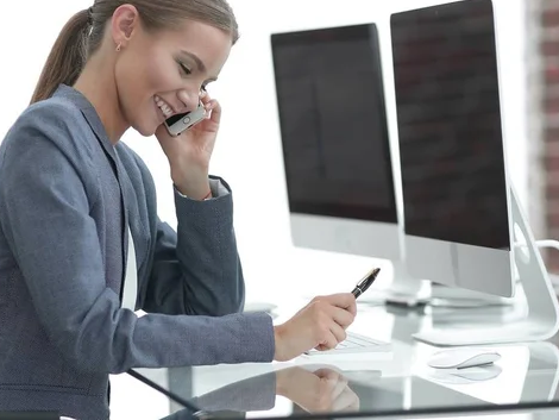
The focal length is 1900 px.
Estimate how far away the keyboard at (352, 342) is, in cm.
240.7
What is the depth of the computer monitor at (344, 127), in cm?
290.7
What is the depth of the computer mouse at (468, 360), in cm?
229.4
